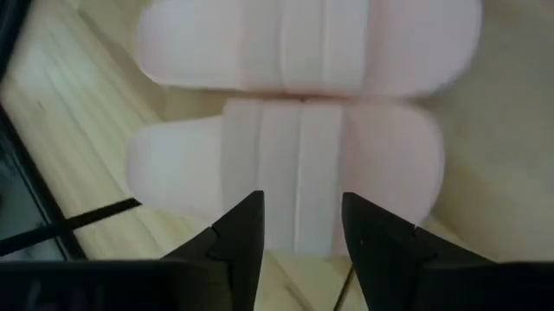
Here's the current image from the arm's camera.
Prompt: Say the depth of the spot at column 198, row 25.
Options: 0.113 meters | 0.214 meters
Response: 0.214 meters

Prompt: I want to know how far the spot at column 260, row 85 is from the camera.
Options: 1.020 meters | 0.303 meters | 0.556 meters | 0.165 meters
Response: 0.165 meters

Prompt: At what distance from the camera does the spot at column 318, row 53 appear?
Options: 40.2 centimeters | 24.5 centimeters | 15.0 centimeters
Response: 15.0 centimeters

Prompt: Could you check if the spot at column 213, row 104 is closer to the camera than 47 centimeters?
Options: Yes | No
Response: Yes

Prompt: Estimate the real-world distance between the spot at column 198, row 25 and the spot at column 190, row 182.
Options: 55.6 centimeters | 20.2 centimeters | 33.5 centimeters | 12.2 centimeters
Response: 12.2 centimeters

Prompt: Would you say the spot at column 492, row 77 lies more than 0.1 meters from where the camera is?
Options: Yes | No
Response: Yes

